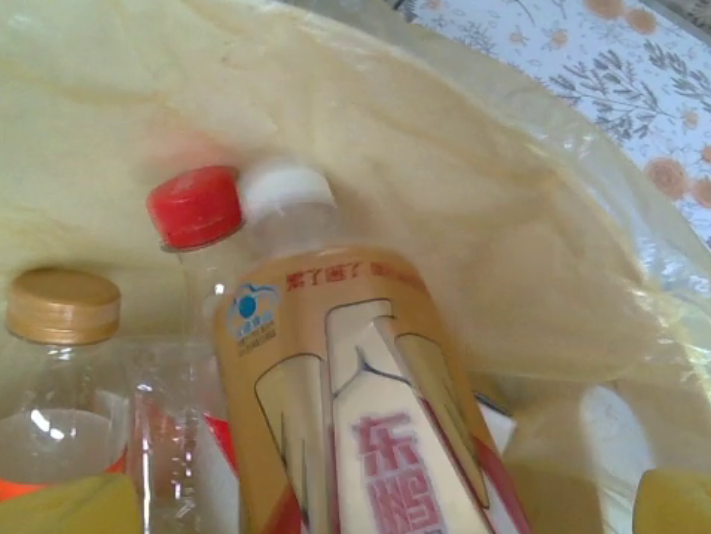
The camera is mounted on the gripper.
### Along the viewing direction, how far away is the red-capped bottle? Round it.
7 in

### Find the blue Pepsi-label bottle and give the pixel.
can't see any blue Pepsi-label bottle

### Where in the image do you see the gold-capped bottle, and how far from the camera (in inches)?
(61, 319), 8 in

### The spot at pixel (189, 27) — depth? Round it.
5 in

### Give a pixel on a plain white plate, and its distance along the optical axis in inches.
can't see any plain white plate

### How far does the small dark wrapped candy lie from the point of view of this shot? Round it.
no small dark wrapped candy in view

